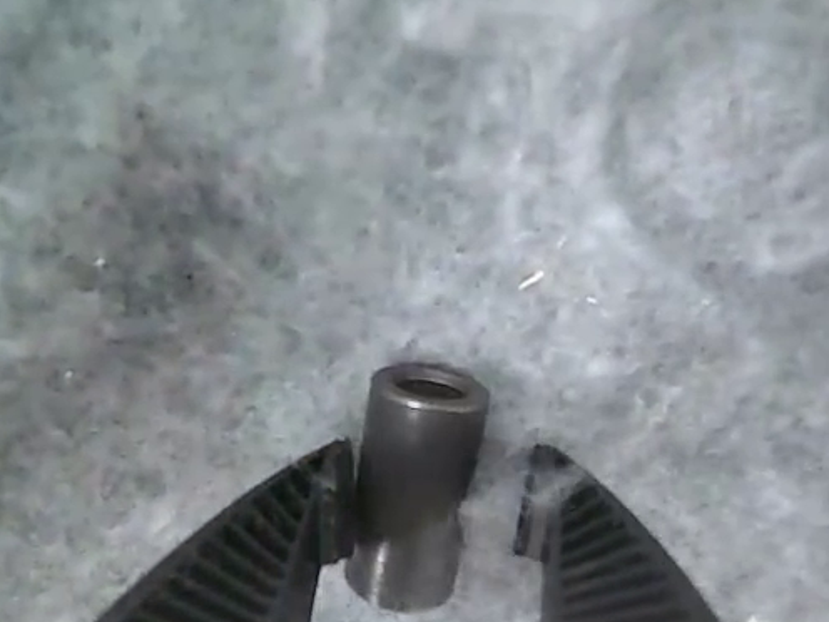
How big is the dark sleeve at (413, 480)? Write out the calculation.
True size ≈ 4.0 cm
Endpoints: (388, 608), (436, 364)
Size in pixels = sqrt((436 - 388)^2 + (608 - 364)^2) = 249 px
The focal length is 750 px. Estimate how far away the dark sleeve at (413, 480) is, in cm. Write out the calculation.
Distance from the camera = focal length * true size / size in pixels = 750 * 4.0 / 249 = 12.0 cm
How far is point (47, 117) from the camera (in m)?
0.117
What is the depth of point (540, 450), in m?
0.127
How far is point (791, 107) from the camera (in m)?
0.114
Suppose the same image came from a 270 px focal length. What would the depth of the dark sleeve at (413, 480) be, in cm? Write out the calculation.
Distance from the camera = focal length * true size / size in pixels = 270 * 4.0 / 249 = 4.3 cm
